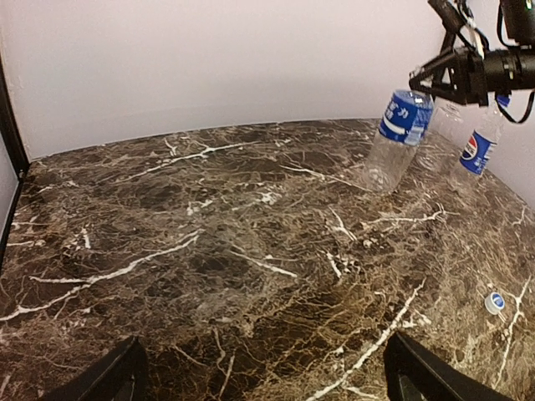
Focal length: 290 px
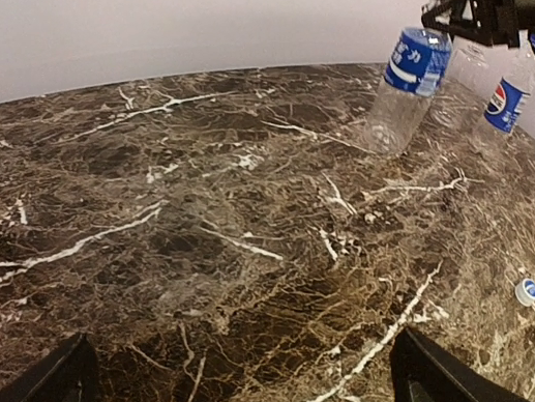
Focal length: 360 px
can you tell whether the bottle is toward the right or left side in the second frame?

Right

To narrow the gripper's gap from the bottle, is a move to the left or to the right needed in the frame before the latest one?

Right

